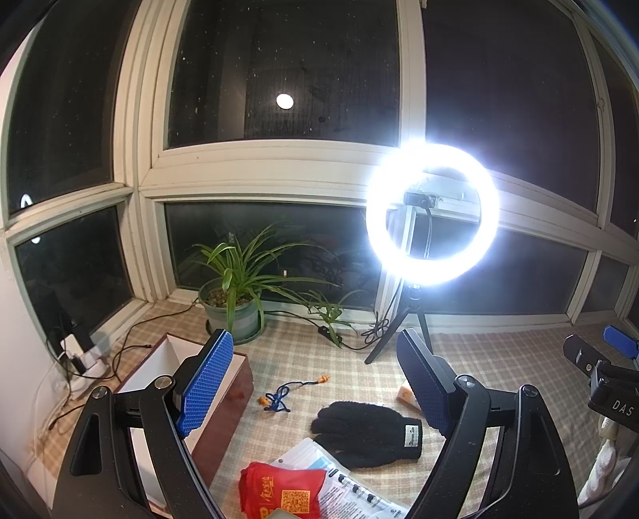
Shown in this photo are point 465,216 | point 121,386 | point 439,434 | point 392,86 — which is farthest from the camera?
point 465,216

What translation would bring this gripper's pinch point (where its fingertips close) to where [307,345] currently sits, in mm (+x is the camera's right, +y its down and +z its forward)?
(-18, 161, 447)

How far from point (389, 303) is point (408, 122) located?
0.44 m

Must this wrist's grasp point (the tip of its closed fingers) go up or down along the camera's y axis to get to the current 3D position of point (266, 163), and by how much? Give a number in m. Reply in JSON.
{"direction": "up", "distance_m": 0.257}

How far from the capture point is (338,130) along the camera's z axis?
479 mm

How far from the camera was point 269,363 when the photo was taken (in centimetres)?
51.4

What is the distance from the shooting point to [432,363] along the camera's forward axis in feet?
0.27

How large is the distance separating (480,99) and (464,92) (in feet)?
0.16

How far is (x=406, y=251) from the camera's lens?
0.55 metres

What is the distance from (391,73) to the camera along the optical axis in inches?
16.01

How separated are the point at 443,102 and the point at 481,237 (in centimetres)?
34.0

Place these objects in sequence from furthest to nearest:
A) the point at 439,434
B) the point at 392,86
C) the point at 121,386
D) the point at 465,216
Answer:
1. the point at 465,216
2. the point at 392,86
3. the point at 439,434
4. the point at 121,386

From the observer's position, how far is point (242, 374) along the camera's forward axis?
14.73 inches

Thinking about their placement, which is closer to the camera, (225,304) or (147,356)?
(147,356)

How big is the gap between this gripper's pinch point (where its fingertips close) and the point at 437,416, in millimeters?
80

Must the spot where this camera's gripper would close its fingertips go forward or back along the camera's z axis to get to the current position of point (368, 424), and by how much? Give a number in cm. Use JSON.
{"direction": "forward", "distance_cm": 20.6}

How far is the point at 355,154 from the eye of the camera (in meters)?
0.47

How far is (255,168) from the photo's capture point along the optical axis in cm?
50.3

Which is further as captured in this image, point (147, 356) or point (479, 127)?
point (479, 127)

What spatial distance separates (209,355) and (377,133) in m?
0.53

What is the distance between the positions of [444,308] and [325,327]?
0.36 metres

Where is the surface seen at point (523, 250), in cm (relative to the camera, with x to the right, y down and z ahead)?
(63.7, -4.4, 54.5)

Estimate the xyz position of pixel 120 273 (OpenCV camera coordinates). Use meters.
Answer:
(-0.589, 0.026, 0.571)

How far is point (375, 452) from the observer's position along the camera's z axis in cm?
30.2

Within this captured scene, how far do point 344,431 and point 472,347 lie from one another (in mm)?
450

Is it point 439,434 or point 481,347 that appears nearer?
point 439,434

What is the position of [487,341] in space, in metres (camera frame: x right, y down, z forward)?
(0.504, 0.225, 0.562)
